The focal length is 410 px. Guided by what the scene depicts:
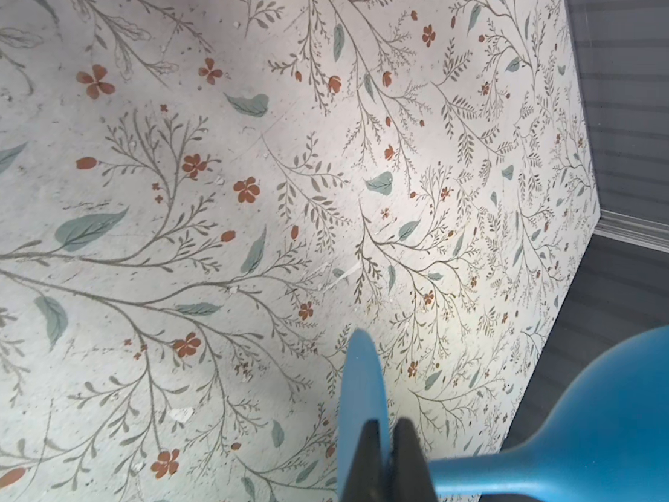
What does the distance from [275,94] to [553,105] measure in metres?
0.429

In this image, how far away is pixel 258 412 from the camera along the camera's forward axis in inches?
12.74

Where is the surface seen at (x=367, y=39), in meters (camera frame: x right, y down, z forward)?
(0.026, -0.147, 0.289)

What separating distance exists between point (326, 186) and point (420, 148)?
0.109 metres

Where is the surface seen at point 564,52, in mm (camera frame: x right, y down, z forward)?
(311, -249, 493)

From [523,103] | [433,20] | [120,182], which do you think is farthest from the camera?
[523,103]

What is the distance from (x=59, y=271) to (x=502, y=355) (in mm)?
566

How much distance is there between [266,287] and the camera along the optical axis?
0.296 meters

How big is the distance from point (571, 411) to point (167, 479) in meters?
0.265

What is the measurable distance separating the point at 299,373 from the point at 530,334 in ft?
1.585

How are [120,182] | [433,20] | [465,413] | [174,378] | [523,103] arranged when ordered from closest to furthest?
1. [120,182]
2. [174,378]
3. [433,20]
4. [523,103]
5. [465,413]

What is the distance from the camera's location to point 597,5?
0.481 metres

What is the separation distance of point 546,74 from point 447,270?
0.901 feet

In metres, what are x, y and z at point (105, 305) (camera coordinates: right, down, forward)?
(-0.118, 0.025, 0.234)

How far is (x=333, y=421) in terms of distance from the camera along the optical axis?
0.383 meters

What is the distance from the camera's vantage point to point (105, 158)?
8.38 inches

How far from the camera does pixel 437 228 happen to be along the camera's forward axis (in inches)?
16.10

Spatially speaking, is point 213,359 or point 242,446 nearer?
point 213,359

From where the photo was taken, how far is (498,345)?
0.582 metres

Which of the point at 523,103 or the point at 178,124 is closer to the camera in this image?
the point at 178,124

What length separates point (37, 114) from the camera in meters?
0.192

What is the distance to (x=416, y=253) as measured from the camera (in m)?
0.398

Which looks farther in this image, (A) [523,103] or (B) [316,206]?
(A) [523,103]
